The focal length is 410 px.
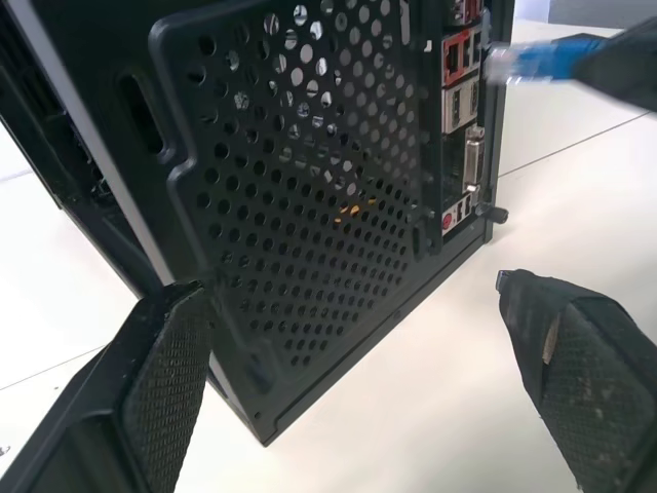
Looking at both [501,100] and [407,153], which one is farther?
[501,100]

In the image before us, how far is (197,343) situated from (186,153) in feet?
0.176

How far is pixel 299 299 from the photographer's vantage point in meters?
0.162

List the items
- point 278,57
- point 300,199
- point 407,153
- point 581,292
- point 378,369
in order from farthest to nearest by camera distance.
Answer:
point 378,369 → point 407,153 → point 300,199 → point 278,57 → point 581,292

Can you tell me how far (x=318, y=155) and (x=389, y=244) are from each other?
6.7cm

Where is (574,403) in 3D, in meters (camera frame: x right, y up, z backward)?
(0.043, -0.027, -0.070)

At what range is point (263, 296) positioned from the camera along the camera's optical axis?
0.483 ft

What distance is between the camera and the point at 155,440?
6.4 cm

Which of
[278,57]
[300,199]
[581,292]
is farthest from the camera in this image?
[300,199]

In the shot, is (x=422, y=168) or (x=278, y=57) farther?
(x=422, y=168)

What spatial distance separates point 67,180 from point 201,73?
0.936 ft

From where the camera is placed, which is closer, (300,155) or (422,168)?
(300,155)

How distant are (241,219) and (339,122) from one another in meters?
0.050

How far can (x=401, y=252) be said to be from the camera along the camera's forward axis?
20.5 cm

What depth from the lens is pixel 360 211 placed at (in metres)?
0.171

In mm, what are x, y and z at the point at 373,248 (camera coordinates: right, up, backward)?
(20, 0, -186)

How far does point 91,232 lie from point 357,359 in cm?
22.5

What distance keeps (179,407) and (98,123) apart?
6.7 centimetres

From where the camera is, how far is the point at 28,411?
21.4 centimetres

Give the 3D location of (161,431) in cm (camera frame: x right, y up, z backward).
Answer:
(-2.8, -3.1, -6.7)

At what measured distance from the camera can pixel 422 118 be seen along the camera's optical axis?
0.177 metres

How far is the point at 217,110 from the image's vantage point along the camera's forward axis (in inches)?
4.39

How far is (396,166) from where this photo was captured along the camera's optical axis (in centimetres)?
17.7
